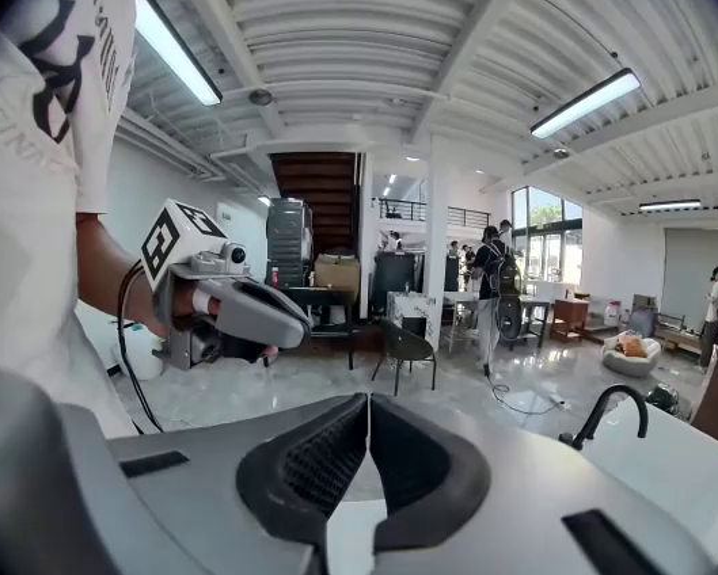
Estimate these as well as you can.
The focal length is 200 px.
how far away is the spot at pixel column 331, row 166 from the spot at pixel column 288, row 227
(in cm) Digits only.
125.8
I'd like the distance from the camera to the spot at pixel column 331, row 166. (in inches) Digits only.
117.0
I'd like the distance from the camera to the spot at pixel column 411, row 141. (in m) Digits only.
2.269
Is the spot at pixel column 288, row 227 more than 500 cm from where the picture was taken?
No
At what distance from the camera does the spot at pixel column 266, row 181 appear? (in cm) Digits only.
373.1
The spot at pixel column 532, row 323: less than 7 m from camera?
Yes
